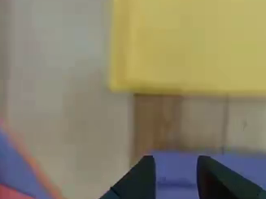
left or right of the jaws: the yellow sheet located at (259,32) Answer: Right
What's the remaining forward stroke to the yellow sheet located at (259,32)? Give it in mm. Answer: 66 millimeters
